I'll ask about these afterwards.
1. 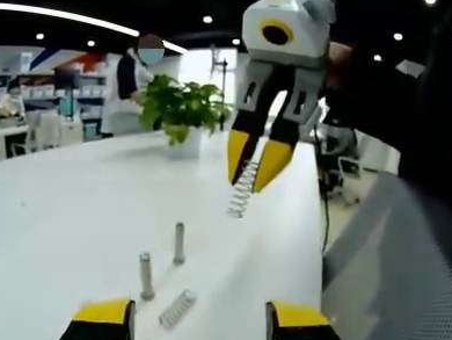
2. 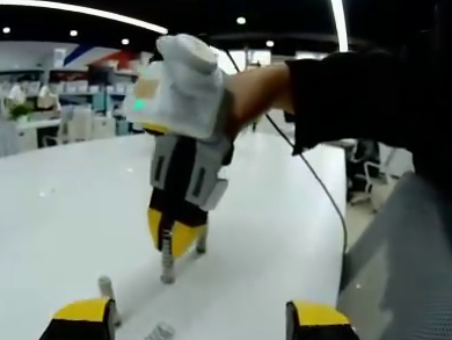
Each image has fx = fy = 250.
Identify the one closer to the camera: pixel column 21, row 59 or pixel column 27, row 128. pixel column 27, row 128
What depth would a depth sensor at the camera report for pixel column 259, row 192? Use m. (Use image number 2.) 0.60
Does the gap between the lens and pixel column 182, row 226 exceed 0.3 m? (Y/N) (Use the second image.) N
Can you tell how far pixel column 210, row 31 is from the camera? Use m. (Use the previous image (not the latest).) 4.36
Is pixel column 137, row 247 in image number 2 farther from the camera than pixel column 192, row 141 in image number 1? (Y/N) N
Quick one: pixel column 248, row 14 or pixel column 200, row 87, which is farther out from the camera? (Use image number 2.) pixel column 248, row 14
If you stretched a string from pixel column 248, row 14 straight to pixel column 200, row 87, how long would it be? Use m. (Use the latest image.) 4.41
